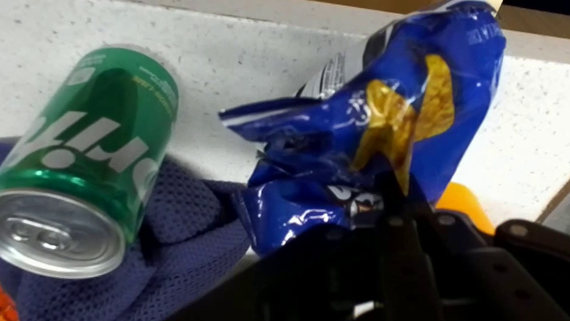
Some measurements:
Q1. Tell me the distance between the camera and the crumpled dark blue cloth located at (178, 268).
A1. 27.1 centimeters

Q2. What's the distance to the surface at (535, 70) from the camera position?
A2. 25.0 centimeters

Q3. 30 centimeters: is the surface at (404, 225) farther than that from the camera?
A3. no

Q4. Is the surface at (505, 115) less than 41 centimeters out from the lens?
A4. yes

